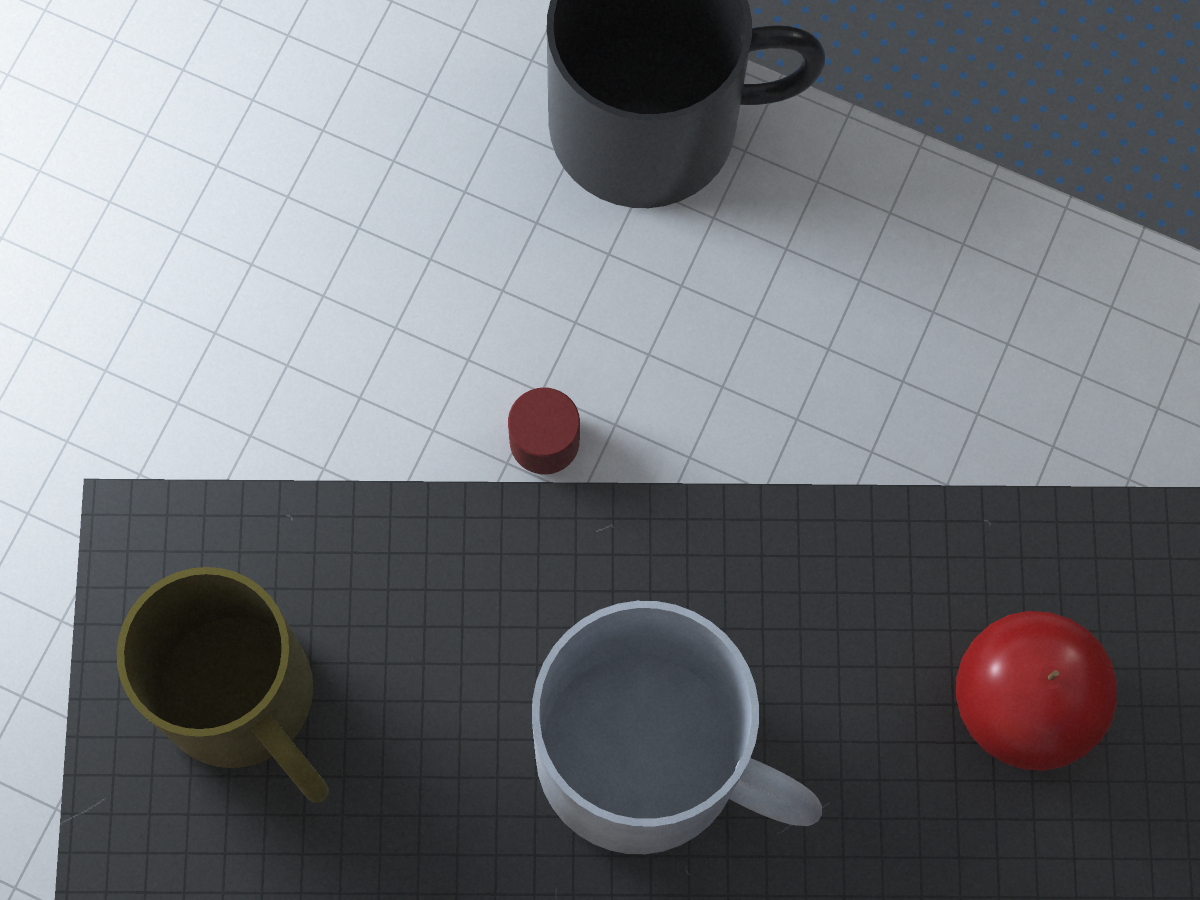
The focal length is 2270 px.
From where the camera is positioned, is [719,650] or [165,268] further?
[165,268]

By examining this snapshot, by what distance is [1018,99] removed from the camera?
2.125m

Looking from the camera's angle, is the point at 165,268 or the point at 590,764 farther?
the point at 165,268

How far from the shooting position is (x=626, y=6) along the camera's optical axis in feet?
3.477

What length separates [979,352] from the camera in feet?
3.462

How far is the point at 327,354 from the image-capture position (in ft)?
3.448

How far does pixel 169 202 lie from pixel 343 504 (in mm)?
170

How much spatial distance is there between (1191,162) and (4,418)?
54.00 inches

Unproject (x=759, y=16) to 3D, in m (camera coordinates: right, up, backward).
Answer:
(0.150, 0.409, -2.145)

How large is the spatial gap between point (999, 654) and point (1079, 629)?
0.038m

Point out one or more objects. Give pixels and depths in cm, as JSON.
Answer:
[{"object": "cylinder", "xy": [544, 430], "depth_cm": 100.9}]

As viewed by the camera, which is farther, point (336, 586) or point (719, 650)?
point (336, 586)

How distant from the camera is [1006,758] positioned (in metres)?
0.966

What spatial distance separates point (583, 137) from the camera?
101.9 centimetres

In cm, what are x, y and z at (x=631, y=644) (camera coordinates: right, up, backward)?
(1.4, -8.4, -98.4)

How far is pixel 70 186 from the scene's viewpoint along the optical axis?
1.072 meters

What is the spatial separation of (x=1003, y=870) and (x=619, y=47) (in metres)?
0.423

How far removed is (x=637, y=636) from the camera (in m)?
0.968
